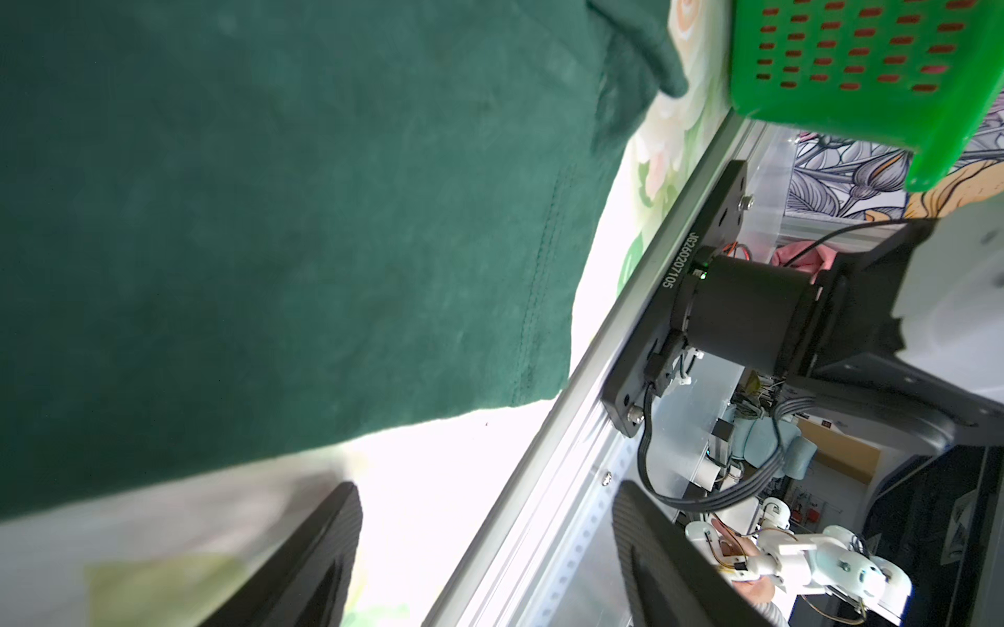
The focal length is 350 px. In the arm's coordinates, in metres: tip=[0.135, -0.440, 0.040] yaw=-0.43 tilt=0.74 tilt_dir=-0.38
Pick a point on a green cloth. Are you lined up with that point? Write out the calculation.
Green cloth: at (305, 190)
Going straight down, the gripper lands at: (434, 442)
Error right in the picture ≈ -0.024 m
Error up in the picture ≈ 0.076 m
Picture right, in the arm's axes = (cos(yaw), sin(yaw)) = (cos(-0.43), sin(-0.43)) = (0.909, -0.417)
Picture up, in the arm's axes = (-sin(yaw), cos(yaw)) = (0.417, 0.909)
Move = error right × picture right + error up × picture up = -0.024 × (0.909, -0.417) + 0.076 × (0.417, 0.909) = (0.010, 0.079) m
Target = tip + move = (0.135, -0.440) + (0.010, 0.079) = (0.145, -0.361) m
Distance to move = √(0.010² + 0.079²) = 0.080 m
Lined up (within 0.02 m)? 0.080 ≥ 0.02, so no
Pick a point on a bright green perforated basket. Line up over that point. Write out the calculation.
Bright green perforated basket: at (876, 70)
Going straight down, the gripper lands at: (434, 442)
Error right in the picture ≈ 0.215 m
Error up in the picture ≈ 0.109 m
Picture right, in the arm's axes = (cos(yaw), sin(yaw)) = (cos(-0.43), sin(-0.43)) = (0.909, -0.417)
Picture up, in the arm's axes = (-sin(yaw), cos(yaw)) = (0.417, 0.909)
Move = error right × picture right + error up × picture up = 0.215 × (0.909, -0.417) + 0.109 × (0.417, 0.909) = (0.241, 0.009) m
Target = tip + move = (0.135, -0.440) + (0.241, 0.009) = (0.376, -0.431) m
Distance to move = √(0.241² + 0.009²) = 0.241 m
Lined up before moving (within 0.02 m)? 0.241 ≥ 0.02, so no
